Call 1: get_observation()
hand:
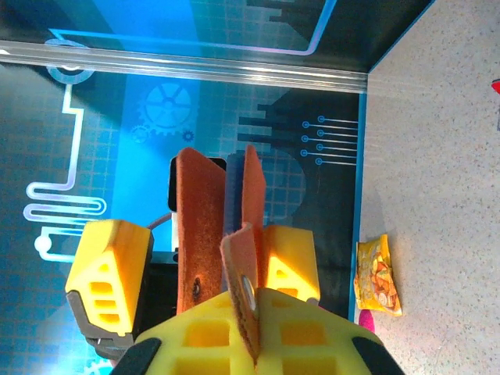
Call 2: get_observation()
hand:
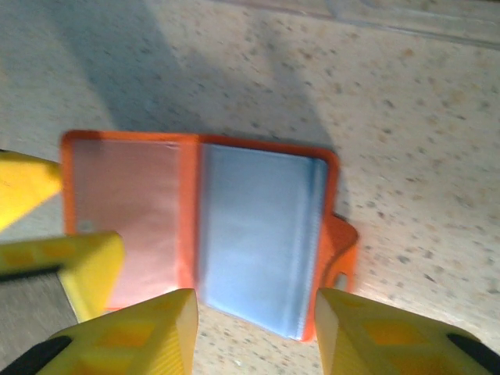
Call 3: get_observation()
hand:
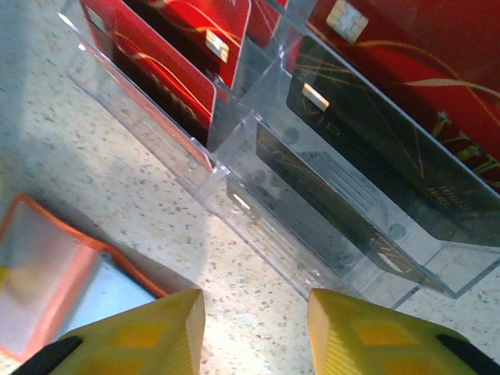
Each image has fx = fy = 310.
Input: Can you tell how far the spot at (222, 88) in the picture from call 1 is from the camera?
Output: Around 0.783 metres.
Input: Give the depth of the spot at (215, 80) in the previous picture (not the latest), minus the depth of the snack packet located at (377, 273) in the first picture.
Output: -0.365 metres.
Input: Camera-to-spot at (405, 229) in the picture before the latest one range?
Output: Around 0.128 metres.
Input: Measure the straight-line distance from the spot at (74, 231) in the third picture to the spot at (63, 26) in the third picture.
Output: Around 0.135 metres.
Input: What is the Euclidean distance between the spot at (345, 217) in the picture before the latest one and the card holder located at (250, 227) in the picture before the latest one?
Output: Around 0.049 metres.
